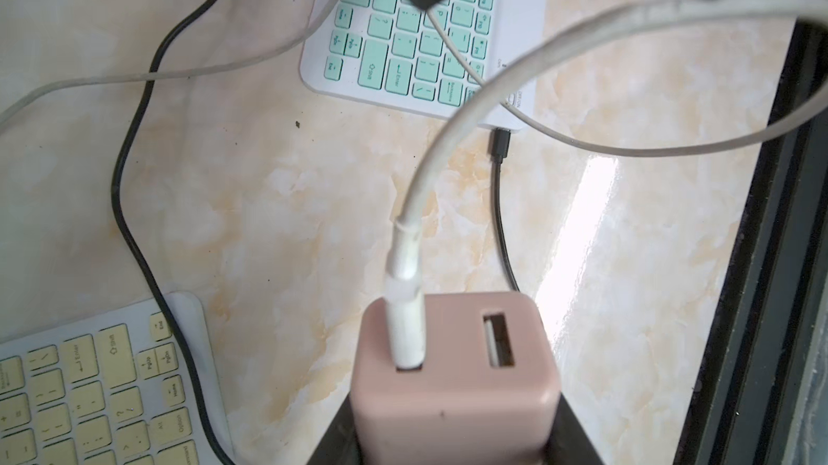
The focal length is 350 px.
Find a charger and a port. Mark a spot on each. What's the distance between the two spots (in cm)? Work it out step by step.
Charger: at (455, 419), depth: about 6.4 cm
Port: at (497, 336), depth: about 7.2 cm
Offset across the image: about 1.4 cm
Depth offset = 7.2 - 6.4 = 0.8 cm
Distance = sqrt(offset across the image^2 + depth offset^2) = sqrt(1.4^2 + 0.8^2) = 1.6 cm
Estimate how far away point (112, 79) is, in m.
0.206
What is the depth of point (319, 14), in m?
0.225
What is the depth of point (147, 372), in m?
0.189
